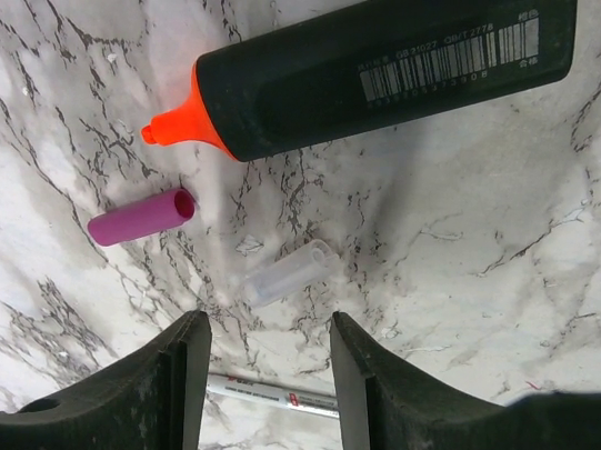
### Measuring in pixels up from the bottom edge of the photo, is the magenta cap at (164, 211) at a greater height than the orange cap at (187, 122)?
No

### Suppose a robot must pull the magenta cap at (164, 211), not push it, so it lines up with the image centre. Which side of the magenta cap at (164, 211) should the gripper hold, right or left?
Right

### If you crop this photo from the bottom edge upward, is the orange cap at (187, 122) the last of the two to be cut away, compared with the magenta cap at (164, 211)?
Yes

